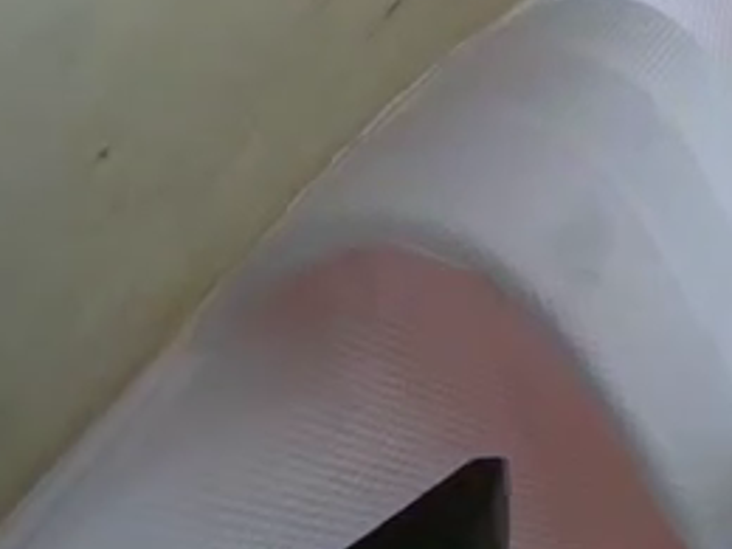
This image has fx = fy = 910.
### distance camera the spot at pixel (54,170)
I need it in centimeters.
about 13.4 cm

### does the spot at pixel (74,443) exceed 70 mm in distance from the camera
yep

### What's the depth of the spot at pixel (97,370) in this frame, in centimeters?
about 13.2 cm

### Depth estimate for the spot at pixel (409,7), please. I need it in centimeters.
about 16.7 cm

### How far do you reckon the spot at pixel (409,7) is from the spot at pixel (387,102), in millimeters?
about 19 mm

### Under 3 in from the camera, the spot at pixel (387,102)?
nope

